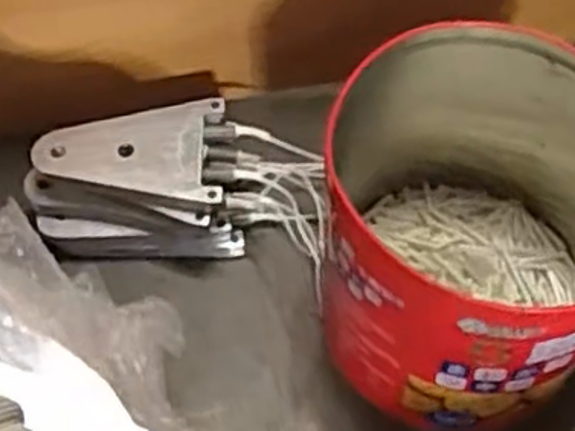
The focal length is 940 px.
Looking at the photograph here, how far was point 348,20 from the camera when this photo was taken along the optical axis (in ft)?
1.863

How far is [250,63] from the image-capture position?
23.08 inches

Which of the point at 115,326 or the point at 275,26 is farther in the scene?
the point at 275,26

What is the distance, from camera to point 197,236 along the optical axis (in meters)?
0.539

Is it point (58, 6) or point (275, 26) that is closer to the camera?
point (58, 6)

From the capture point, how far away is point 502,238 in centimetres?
54.0

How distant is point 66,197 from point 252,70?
140 mm

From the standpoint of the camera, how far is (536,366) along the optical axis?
41.4 centimetres

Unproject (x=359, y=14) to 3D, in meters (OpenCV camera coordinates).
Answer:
(0.043, -0.121, 0.565)

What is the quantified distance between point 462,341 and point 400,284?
1.52 inches

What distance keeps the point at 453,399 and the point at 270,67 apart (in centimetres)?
24.8

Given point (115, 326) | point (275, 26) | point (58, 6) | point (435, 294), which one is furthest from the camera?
point (275, 26)

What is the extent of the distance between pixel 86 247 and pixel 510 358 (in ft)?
0.855

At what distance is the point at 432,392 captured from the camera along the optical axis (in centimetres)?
44.7

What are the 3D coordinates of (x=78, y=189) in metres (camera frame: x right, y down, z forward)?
(-0.116, -0.014, 0.535)

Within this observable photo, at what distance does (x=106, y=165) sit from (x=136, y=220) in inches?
1.39

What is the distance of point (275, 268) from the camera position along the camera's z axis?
56.3cm

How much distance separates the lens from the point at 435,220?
54.3cm

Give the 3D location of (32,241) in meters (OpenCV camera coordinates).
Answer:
(-0.107, 0.011, 0.408)

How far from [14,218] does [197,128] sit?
15.0 cm

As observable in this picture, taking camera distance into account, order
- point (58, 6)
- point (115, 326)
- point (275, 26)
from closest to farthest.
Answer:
1. point (115, 326)
2. point (58, 6)
3. point (275, 26)

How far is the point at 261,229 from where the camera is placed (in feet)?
1.832

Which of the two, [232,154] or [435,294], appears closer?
[435,294]
